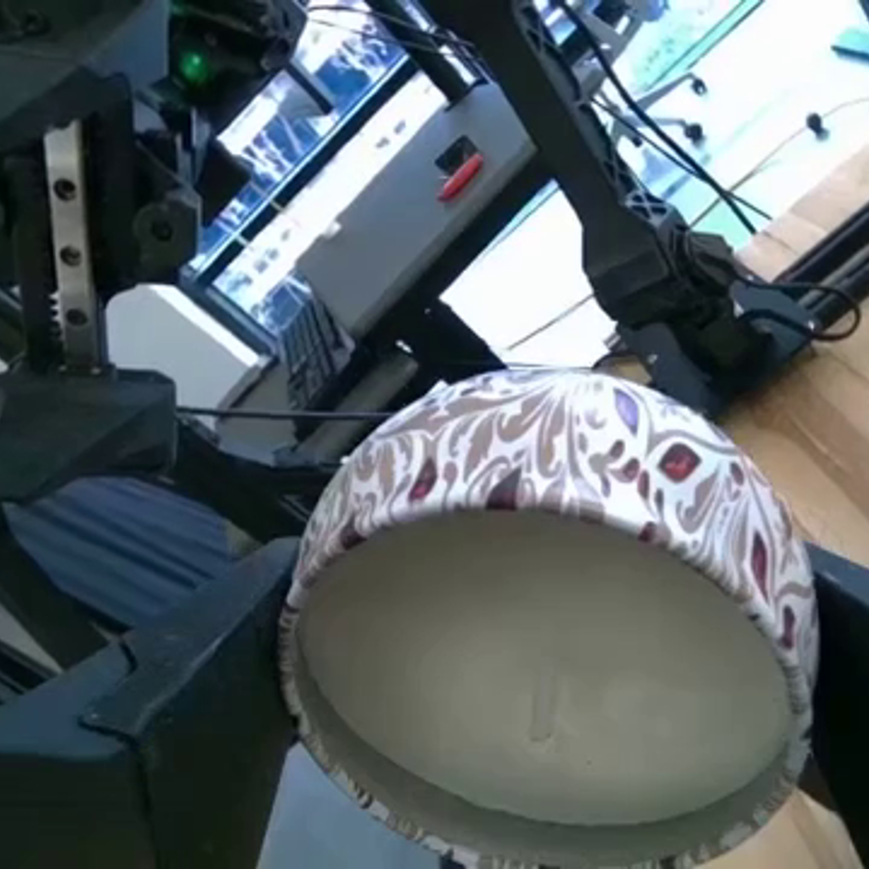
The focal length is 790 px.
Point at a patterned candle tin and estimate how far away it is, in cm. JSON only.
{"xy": [549, 614], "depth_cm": 9.6}
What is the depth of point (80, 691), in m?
0.07
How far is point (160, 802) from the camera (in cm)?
6.3
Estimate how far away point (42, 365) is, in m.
0.25
